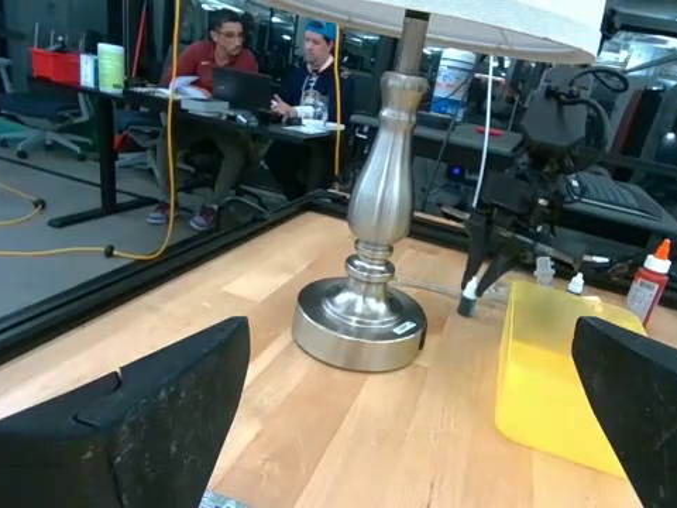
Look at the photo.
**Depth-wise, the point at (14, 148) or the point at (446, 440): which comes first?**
The point at (446, 440)

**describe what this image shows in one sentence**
A wooden work table with a silver lamp, a yellow container and some small bottles, seen between two dark gripper fingers, with a robot arm and two people at a desk in the background.

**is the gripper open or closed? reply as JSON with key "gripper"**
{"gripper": "open"}

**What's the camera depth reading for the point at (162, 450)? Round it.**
7 centimeters

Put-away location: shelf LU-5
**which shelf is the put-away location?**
Shelf LU-5

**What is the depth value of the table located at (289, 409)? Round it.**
35 centimeters

